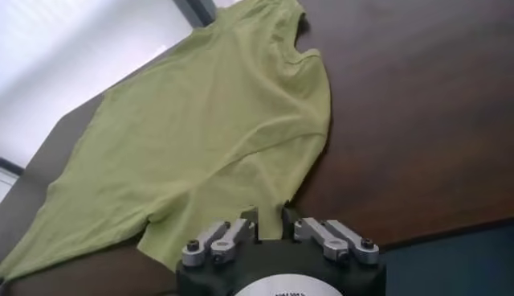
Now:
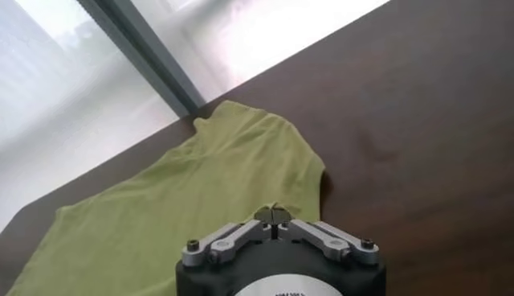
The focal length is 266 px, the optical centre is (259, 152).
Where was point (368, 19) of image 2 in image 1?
out of view
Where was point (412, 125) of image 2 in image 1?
out of view
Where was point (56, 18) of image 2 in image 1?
out of view
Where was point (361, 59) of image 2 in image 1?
out of view
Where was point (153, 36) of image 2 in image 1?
out of view
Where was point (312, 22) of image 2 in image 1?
out of view
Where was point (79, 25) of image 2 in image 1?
out of view
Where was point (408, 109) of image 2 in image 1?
out of view
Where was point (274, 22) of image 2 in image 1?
out of view
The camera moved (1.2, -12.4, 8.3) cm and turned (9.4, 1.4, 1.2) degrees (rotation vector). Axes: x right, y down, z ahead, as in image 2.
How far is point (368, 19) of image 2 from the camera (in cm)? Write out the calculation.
In image 1: out of view, so can't triangulate
Depth ~ 48.1 cm
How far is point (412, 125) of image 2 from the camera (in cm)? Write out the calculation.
In image 1: out of view, so can't triangulate
Depth ~ 27.0 cm
